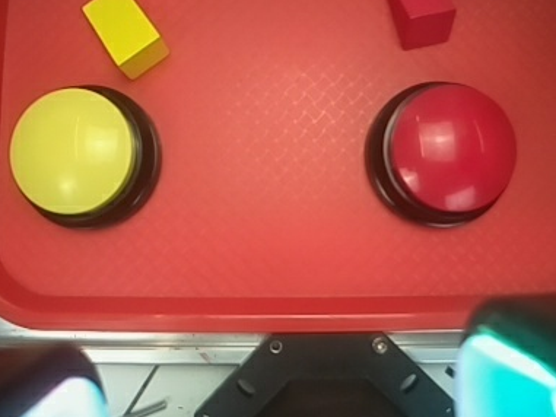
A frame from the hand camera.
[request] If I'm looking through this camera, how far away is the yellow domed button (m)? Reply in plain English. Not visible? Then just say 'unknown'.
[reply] Around 0.260 m.
